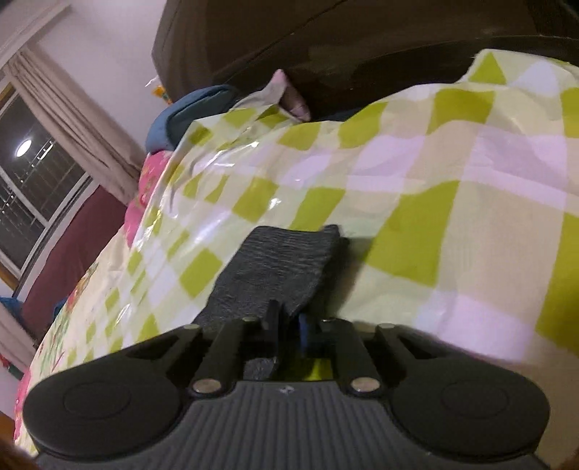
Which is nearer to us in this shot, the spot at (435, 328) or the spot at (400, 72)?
spot at (435, 328)

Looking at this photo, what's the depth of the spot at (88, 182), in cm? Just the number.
174.3

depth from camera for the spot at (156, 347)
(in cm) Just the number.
7.3

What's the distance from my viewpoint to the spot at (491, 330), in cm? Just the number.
7.0

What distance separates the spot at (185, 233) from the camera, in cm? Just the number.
40.9

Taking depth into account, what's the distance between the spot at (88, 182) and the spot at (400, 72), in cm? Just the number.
229.1

